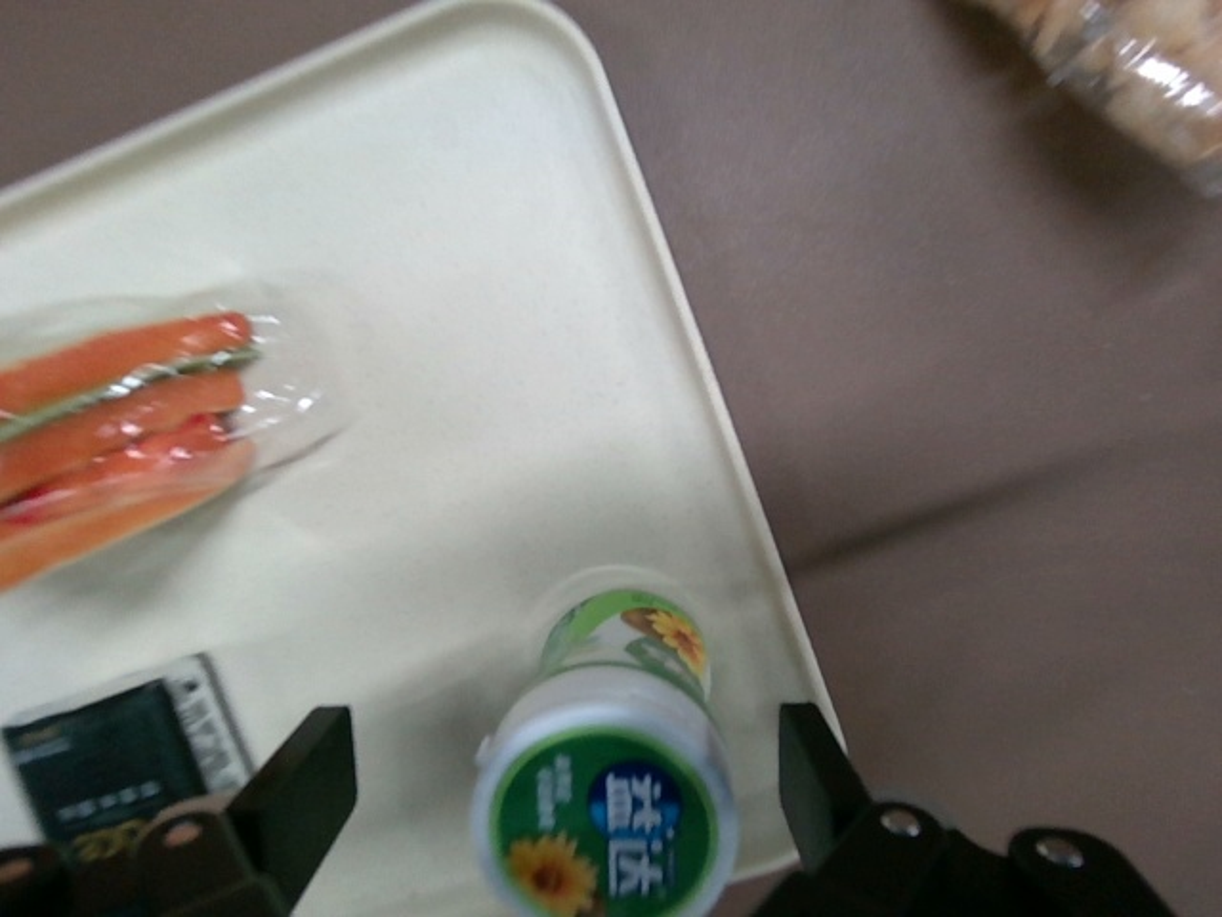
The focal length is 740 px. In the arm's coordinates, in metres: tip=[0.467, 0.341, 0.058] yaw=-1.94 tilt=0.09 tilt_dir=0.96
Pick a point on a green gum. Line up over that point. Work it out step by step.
Green gum: pixel (608, 814)
Going straight down, the gripper lands at: (573, 712)
Offset right in the picture ~ 0.009 m
Offset up in the picture ~ -0.016 m
Picture right, in the arm's axes = (cos(yaw), sin(yaw)) = (cos(-1.94), sin(-1.94)) = (-0.361, -0.933)
Picture up, in the arm's axes = (-sin(yaw), cos(yaw)) = (0.933, -0.361)
Move = offset right * picture right + offset up * picture up = 0.009 * (-0.361, -0.933) + (-0.016) * (0.933, -0.361) = (-0.018, -0.003) m
Goal = tip + move = (0.467, 0.341) + (-0.018, -0.003) = (0.449, 0.338) m
Length of the move = sqrt((-0.018)**2 + (-0.003)**2) = 0.018 m
Lined up before the move (within 0.02 m)? 0.018 < 0.02, so yes
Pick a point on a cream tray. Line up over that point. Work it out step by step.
Cream tray: pixel (476, 287)
Going straight down, the gripper lands at: (573, 712)
Offset right in the picture ~ -0.037 m
Offset up in the picture ~ 0.097 m
Picture right, in the arm's axes = (cos(yaw), sin(yaw)) = (cos(-1.94), sin(-1.94)) = (-0.361, -0.933)
Picture up, in the arm's axes = (-sin(yaw), cos(yaw)) = (0.933, -0.361)
Move = offset right * picture right + offset up * picture up = -0.037 * (-0.361, -0.933) + 0.097 * (0.933, -0.361) = (0.104, 0.000) m
Goal = tip + move = (0.467, 0.341) + (0.104, 0.000) = (0.571, 0.341) m
Length of the move = sqrt(0.104**2 + 0.000**2) = 0.104 m
Lined up before the move (within 0.02 m)? 0.104 >= 0.02, so no
